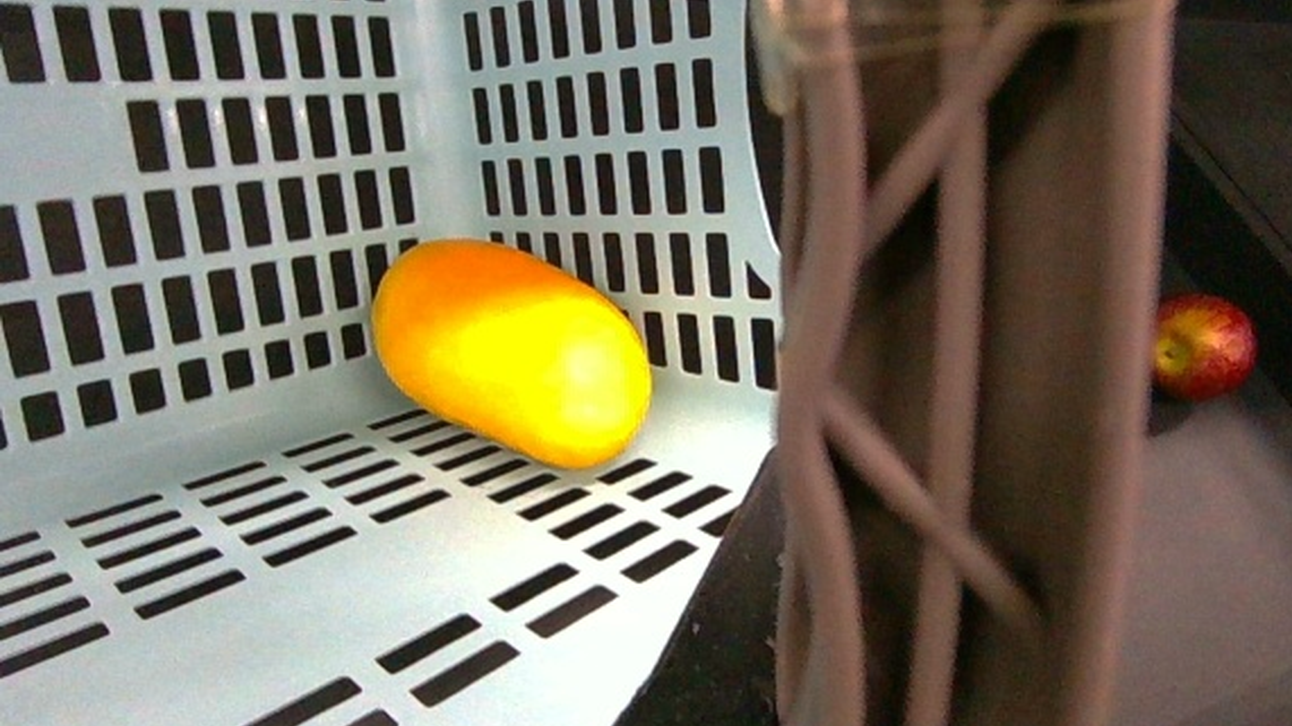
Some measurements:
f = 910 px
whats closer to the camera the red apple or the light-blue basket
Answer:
the light-blue basket
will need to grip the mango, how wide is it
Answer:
about 65 millimetres
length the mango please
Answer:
about 104 millimetres
